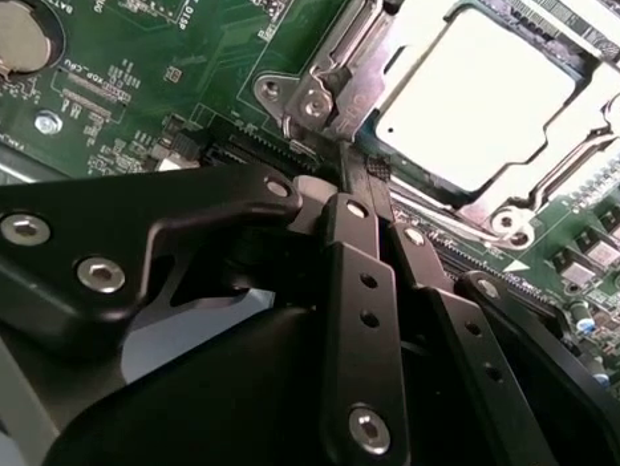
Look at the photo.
Operator: Check which of the spot at pixel x=513, y=247 and the spot at pixel x=368, y=55 is farther from the camera. Use a full sentence.
Robot: Ranking the spot at pixel x=513, y=247 and the spot at pixel x=368, y=55 by depth, the farther comes out as the spot at pixel x=513, y=247.
Operator: Say the depth of the spot at pixel x=43, y=304. Use a full sentence.
Robot: The range from the camera to the spot at pixel x=43, y=304 is 0.066 m.
Operator: How far do you reckon the spot at pixel x=167, y=434 is from the spot at pixel x=513, y=247? Use a full sentence.
Robot: The real-world distance between the spot at pixel x=167, y=434 and the spot at pixel x=513, y=247 is approximately 0.140 m.
Operator: Judging from the image, how far is the spot at pixel x=101, y=9 from the spot at pixel x=179, y=98? Use a full sentence.
Robot: From the spot at pixel x=101, y=9 to the spot at pixel x=179, y=98 it is 0.031 m.
Operator: Out of the spot at pixel x=167, y=434 and the spot at pixel x=101, y=9, which is closer in? Use a full sentence.
Robot: Between the spot at pixel x=167, y=434 and the spot at pixel x=101, y=9, the lens is nearest to the spot at pixel x=167, y=434.
Operator: Camera-to-spot at pixel x=218, y=100 range? Use a full sentence.
Robot: Relative to the camera, the spot at pixel x=218, y=100 sits at a depth of 0.151 m.
Operator: Estimate how far from the lens the spot at pixel x=179, y=98 is. Use a full sentence.
Robot: From the viewpoint of this photo, the spot at pixel x=179, y=98 is 0.151 m away.
